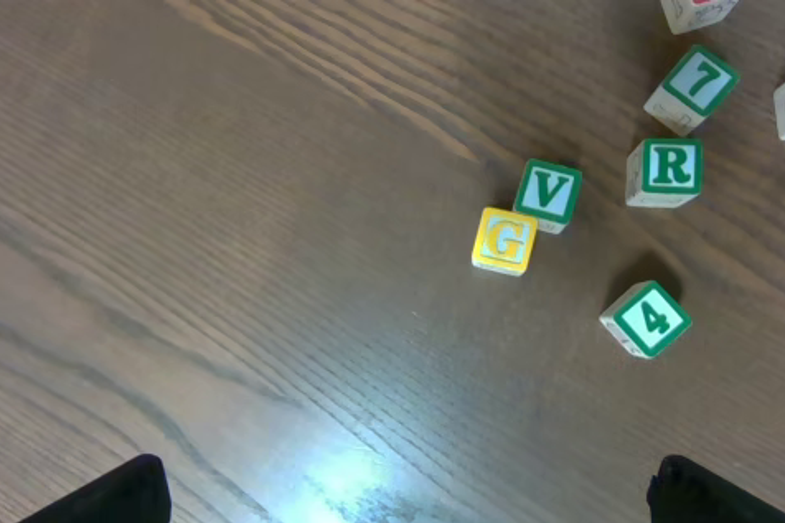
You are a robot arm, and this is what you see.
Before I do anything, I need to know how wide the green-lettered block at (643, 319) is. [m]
0.034 metres
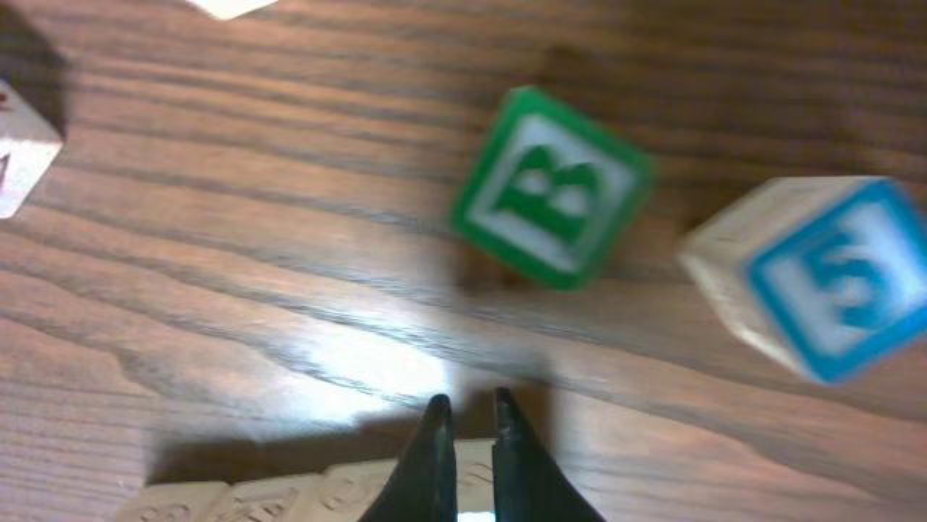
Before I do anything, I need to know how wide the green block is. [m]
0.030 metres
